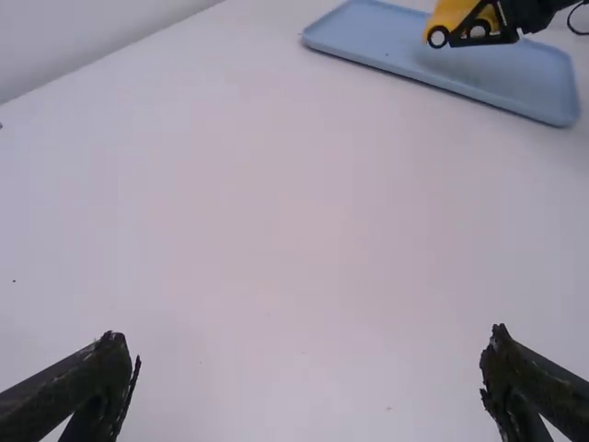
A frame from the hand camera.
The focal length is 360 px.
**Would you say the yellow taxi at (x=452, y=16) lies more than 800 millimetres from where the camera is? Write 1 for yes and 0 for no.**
0

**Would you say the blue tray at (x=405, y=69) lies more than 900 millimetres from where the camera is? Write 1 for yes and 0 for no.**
0

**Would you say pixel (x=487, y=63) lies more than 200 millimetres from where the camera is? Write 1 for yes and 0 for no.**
1

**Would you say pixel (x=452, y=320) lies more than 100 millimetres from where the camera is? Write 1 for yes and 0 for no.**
1

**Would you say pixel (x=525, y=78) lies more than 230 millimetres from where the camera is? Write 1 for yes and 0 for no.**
1

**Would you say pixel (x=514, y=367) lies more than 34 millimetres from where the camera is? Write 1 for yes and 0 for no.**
1

